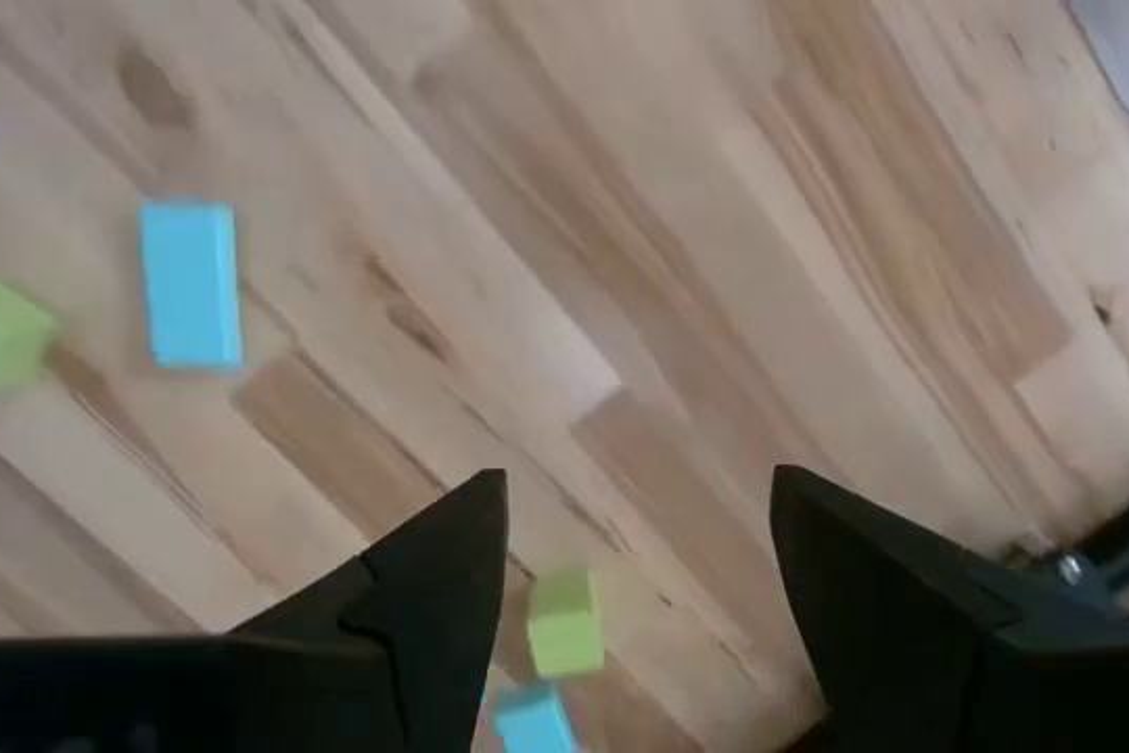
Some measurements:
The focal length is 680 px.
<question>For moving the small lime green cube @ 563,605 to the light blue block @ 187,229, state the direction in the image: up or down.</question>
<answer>up</answer>
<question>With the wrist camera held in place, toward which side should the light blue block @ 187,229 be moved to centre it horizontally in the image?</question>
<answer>right</answer>
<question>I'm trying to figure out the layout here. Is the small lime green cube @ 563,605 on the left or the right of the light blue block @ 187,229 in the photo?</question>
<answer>right</answer>
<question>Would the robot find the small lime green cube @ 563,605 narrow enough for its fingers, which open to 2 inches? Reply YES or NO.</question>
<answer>YES</answer>
